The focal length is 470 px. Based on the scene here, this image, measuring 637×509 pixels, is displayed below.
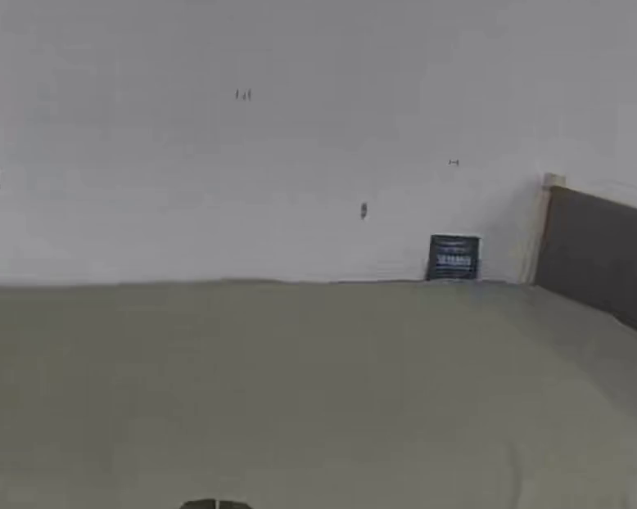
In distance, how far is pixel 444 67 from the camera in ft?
4.087

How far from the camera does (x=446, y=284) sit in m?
1.291

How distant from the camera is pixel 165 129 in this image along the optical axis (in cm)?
107.2

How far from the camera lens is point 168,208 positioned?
3.674 ft

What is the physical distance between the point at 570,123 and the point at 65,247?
159.5cm

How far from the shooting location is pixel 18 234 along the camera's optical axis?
101.7 centimetres

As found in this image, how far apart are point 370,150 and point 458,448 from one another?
0.861 meters

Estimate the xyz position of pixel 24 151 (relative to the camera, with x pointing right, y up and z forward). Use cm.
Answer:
(-70.6, 27.7, 97.6)

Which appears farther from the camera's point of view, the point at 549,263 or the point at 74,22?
the point at 549,263

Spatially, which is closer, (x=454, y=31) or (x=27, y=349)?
(x=27, y=349)

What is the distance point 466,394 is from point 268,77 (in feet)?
2.797

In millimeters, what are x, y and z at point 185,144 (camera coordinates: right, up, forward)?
(-317, 277, 1096)

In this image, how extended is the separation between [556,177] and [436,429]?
3.520ft

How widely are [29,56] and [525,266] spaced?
1544 mm

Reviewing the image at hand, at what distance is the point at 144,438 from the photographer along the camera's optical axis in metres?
0.505

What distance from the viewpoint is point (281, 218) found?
1216 mm

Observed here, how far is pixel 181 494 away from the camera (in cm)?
42.6

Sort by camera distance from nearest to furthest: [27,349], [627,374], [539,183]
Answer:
1. [27,349]
2. [627,374]
3. [539,183]

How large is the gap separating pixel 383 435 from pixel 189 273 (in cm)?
75.5

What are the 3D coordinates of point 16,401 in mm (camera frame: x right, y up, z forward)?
(-410, -198, 521)

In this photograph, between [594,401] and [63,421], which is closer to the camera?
[63,421]

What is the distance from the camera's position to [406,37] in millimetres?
1192

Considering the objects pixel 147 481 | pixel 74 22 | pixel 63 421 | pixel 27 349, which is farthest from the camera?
pixel 74 22
